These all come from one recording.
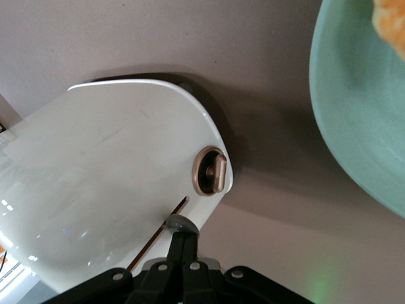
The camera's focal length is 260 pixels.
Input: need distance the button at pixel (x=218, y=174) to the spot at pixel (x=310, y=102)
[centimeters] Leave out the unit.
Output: 8
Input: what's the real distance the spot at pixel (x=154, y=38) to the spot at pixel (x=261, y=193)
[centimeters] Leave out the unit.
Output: 17
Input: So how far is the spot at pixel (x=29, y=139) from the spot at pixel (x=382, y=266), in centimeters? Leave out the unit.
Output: 31
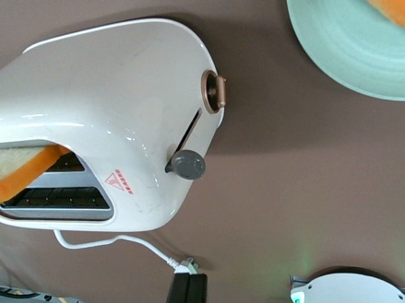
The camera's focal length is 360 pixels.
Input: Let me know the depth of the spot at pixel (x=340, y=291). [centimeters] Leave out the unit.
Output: 48
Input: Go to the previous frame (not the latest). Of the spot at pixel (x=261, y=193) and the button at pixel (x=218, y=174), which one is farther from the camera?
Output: spot at pixel (x=261, y=193)
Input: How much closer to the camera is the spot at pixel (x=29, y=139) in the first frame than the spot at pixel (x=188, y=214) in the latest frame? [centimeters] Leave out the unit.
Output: 34
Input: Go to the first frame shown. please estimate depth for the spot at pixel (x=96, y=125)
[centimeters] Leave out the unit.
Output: 18
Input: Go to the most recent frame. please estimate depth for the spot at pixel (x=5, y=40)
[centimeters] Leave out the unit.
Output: 41
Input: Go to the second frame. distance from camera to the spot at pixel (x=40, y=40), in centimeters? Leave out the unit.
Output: 40
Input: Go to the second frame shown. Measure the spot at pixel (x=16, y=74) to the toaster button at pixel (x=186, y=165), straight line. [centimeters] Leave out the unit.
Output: 18
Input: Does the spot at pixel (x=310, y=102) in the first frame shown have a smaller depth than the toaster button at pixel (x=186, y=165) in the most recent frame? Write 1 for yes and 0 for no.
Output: 1
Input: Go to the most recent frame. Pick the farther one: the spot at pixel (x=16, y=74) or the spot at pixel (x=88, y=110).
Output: spot at pixel (x=16, y=74)
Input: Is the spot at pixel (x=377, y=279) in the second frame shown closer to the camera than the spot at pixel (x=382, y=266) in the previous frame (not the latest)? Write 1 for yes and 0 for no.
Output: 0
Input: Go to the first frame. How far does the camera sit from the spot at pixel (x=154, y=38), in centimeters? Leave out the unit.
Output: 20
